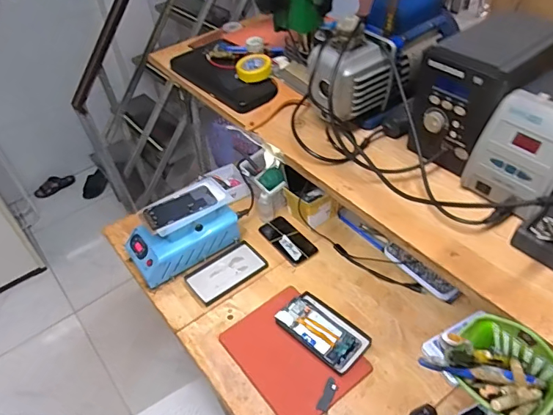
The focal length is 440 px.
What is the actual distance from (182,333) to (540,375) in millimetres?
639

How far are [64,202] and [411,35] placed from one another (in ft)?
6.558

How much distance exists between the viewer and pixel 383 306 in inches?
36.62

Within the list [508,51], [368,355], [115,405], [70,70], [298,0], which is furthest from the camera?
[70,70]

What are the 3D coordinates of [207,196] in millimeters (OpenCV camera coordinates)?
(-157, -26, 1009)

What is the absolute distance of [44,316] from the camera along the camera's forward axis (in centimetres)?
175.1

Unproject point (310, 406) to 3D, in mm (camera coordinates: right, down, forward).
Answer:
(60, 353, 788)

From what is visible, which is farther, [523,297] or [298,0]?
[298,0]

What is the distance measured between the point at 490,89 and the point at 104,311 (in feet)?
5.290

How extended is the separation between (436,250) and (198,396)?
788mm

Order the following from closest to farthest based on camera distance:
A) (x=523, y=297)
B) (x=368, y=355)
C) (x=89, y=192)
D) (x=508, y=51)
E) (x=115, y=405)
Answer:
(x=523, y=297)
(x=508, y=51)
(x=368, y=355)
(x=115, y=405)
(x=89, y=192)

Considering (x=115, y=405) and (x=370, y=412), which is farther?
(x=115, y=405)

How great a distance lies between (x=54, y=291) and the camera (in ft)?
5.969

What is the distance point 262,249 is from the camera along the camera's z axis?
1.055 m

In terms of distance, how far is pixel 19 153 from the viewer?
2.071 metres

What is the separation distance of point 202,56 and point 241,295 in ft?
1.660

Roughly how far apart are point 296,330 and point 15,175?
1811 millimetres

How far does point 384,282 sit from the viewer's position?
96.8 cm

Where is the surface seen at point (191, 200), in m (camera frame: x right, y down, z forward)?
(-0.193, -0.016, 1.003)

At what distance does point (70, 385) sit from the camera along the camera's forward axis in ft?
5.095

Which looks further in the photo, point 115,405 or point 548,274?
point 115,405

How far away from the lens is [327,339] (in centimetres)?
85.8

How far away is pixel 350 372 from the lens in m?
0.828
